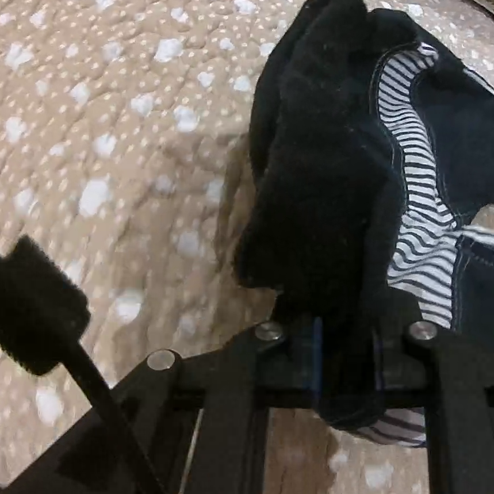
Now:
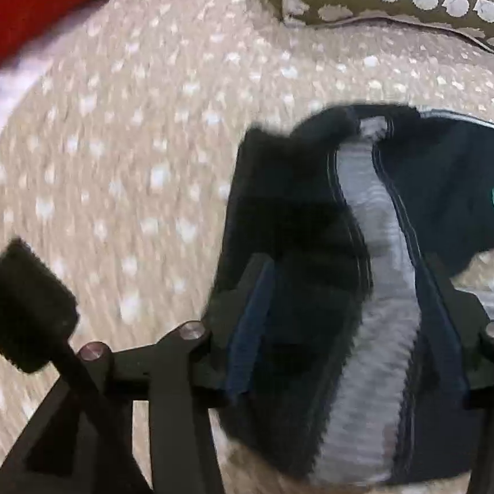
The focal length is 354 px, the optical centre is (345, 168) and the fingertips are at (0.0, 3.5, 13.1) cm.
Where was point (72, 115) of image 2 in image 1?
out of view
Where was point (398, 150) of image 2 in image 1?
[434, 92]
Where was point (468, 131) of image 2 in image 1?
out of view
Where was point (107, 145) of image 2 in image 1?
[116, 1]
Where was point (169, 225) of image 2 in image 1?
[167, 108]
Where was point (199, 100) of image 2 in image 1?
out of view
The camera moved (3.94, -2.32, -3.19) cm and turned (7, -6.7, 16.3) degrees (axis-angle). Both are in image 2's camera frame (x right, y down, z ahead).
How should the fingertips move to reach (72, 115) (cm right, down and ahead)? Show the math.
In image 1: out of view, so can't triangulate
Estimated depth ≈ 22.3 cm
Right of the camera ≈ -22.4 cm
Down from the camera ≈ -4.4 cm
From the fingertips = (right, down, depth) - fingertips = (-22.4, -4.4, 22.3) - (0.0, 3.5, 13.1) = (-22.4, -7.9, 9.2) cm
Between the fingers? no
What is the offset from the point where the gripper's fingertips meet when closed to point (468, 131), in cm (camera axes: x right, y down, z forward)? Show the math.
In image 1: out of view, so can't triangulate
Estimated depth ≈ 32.1 cm
Right of the camera ≈ 11.6 cm
Down from the camera ≈ -3.5 cm
From the fingertips = (right, down, depth) - fingertips = (11.6, -3.5, 32.1) - (0.0, 3.5, 13.1) = (11.6, -7.0, 19.0) cm
Between the fingers? no
